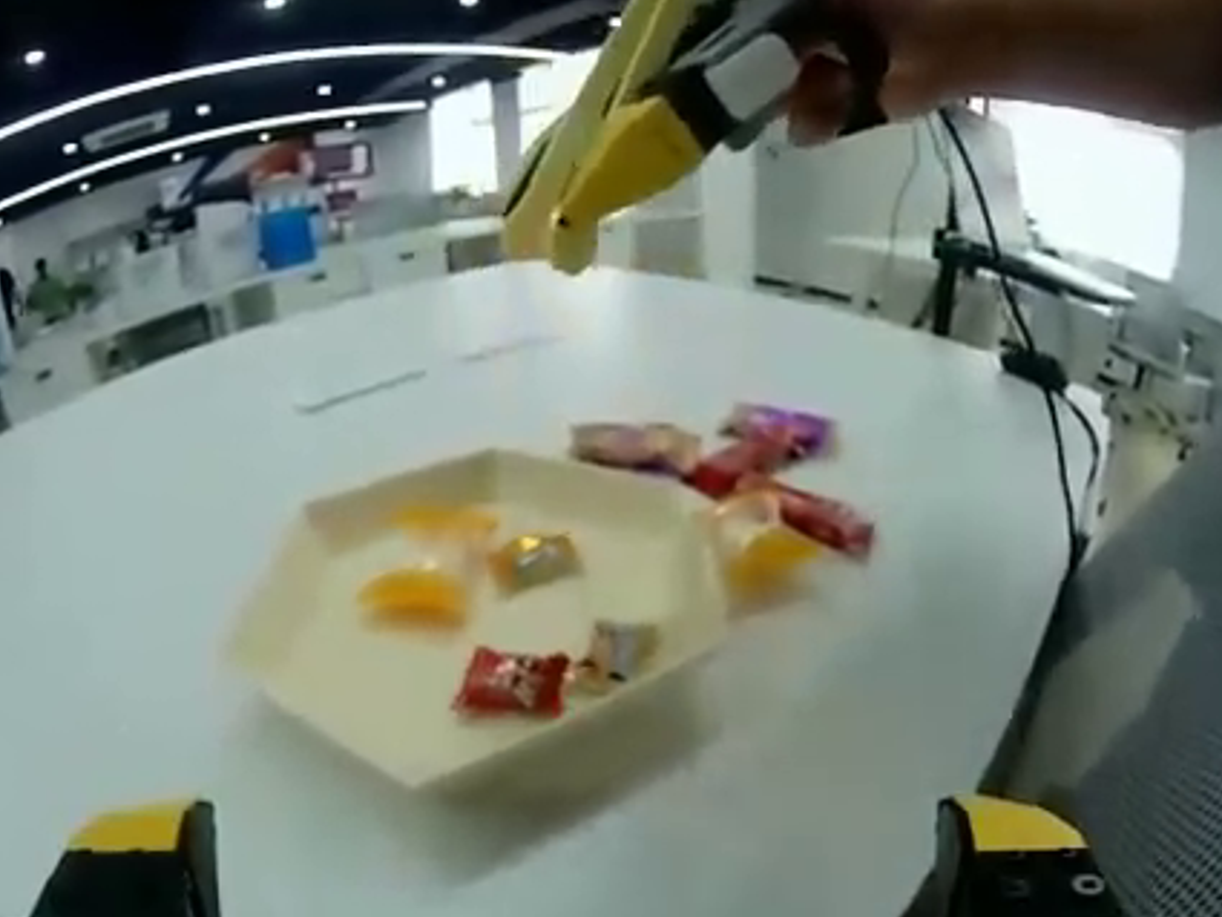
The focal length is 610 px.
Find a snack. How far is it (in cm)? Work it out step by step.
Location: (504, 685)
Opposite edges: (463, 680), (560, 688)
Span in pixels = √((560 - 463)² + (688 - 680)²) = 97 px
Actual span ≈ 3.6 cm
Distance = focal length × actual span / span in pixels = 610 × 3.6 / 97 = 22.6 cm
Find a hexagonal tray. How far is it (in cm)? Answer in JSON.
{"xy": [375, 685], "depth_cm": 23.2}
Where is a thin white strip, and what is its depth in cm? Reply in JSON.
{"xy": [409, 104], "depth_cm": 457.4}
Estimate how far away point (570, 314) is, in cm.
78.9
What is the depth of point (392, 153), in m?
4.684
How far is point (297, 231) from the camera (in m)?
2.095
